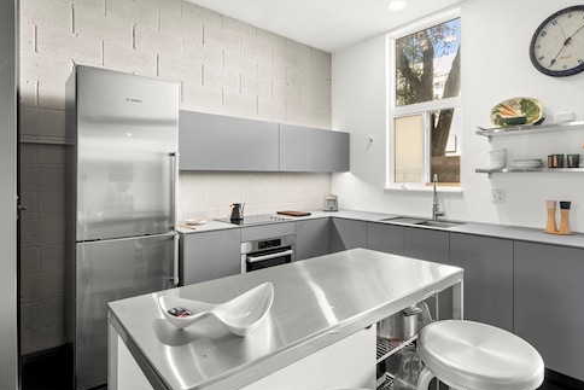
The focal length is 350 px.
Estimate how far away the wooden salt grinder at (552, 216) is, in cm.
268.4
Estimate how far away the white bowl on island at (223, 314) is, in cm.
110.5
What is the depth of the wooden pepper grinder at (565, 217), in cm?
262.7
